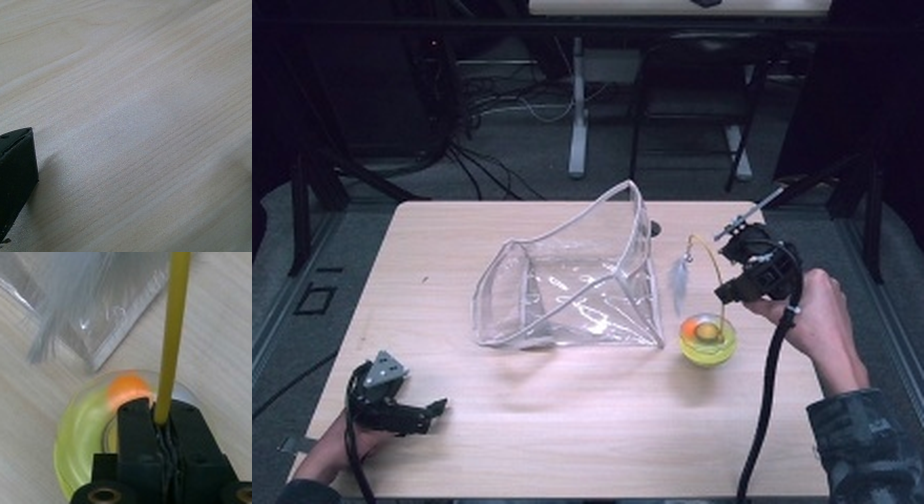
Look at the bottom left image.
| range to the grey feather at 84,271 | 12.3 in |
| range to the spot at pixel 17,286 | 12.2 in |
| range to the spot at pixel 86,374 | 11.8 in |
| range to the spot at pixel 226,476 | 3.1 in |
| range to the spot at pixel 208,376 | 11.9 in |
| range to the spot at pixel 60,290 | 12.2 in |
